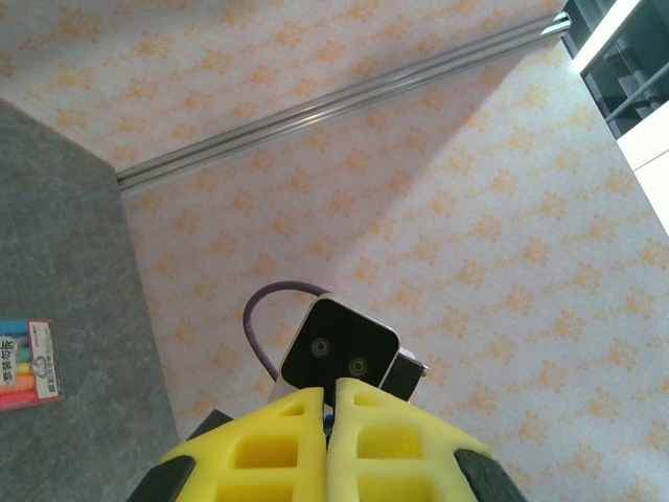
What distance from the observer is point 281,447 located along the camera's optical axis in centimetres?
7.2

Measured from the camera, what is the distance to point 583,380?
2.342 feet

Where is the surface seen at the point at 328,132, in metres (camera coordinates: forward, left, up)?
(0.843, 0.001, 0.245)

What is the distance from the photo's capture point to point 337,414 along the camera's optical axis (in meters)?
0.076

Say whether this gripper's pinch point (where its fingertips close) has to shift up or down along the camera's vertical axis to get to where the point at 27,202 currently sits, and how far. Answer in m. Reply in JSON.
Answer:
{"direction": "up", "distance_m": 0.101}

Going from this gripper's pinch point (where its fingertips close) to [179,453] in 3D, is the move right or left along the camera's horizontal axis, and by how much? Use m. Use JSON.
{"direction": "left", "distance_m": 0.025}

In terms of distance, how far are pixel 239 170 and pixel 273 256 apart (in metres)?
0.195

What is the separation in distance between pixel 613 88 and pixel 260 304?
2.769m

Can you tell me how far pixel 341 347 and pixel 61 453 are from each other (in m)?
0.461

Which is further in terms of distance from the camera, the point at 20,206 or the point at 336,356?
the point at 20,206

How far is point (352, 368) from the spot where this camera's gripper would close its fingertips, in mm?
85

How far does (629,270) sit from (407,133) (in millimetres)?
478

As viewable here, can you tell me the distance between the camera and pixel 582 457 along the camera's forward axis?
27.39 inches

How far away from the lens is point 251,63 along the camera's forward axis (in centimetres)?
66.9

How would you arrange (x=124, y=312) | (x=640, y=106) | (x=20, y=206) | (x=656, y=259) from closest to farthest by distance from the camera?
(x=20, y=206)
(x=124, y=312)
(x=656, y=259)
(x=640, y=106)

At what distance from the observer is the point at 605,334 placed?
2.362ft

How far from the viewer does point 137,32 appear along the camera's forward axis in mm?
547

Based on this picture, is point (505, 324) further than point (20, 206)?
Yes

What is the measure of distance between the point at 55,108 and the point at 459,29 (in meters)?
0.699

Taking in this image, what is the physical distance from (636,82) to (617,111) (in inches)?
6.72

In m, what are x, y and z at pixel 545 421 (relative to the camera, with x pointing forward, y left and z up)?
(0.711, -0.376, -0.297)

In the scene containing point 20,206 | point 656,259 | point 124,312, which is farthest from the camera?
point 656,259

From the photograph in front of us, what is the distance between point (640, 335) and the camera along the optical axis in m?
0.712

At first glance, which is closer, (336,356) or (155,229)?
(336,356)

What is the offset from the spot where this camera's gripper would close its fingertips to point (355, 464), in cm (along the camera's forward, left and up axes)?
(-3.3, -0.3, 0.3)

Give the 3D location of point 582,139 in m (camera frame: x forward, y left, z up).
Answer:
(0.776, -0.483, 0.214)

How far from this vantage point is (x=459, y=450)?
63 mm
